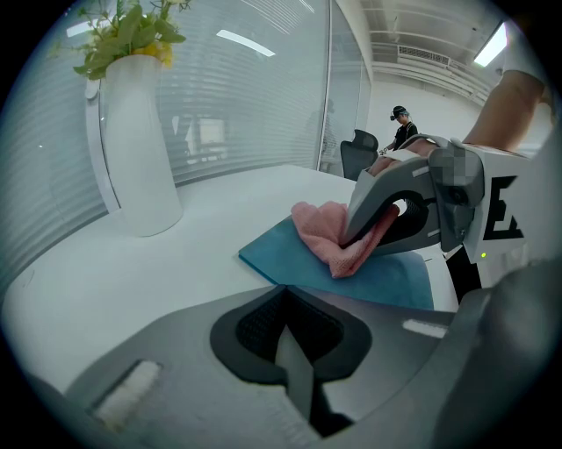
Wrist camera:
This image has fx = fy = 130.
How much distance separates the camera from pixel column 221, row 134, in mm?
roughly 365 mm

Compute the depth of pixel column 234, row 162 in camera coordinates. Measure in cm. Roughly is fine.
roughly 45 cm

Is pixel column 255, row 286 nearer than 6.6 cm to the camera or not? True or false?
false

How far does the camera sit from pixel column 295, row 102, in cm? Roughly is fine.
roughly 53 cm

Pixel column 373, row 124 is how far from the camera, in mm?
roughly 1984 mm

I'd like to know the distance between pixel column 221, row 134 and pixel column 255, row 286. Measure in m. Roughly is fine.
roughly 0.46 m

